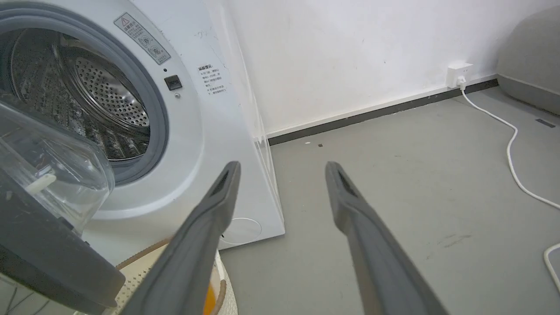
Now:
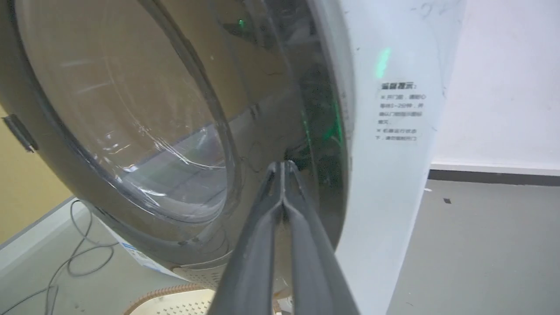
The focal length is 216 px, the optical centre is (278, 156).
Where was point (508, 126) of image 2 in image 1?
[338, 85]
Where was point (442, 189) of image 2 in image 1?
[317, 139]
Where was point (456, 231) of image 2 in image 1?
[326, 161]
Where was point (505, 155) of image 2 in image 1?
[345, 104]
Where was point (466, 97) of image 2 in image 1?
[306, 72]
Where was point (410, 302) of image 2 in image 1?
[302, 211]
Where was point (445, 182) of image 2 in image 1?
[318, 134]
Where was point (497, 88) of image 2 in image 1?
[321, 61]
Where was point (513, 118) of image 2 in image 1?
[338, 78]
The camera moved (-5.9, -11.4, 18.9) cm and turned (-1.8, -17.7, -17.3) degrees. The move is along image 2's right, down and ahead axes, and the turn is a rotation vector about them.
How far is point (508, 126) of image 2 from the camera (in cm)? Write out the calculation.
Same point in image 1: (338, 85)
Lens distortion: too large to triangulate
Depth ≈ 58.0 cm
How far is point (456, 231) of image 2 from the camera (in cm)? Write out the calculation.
Same point in image 1: (326, 161)
Lens distortion: too large to triangulate
Depth ≈ 56.4 cm
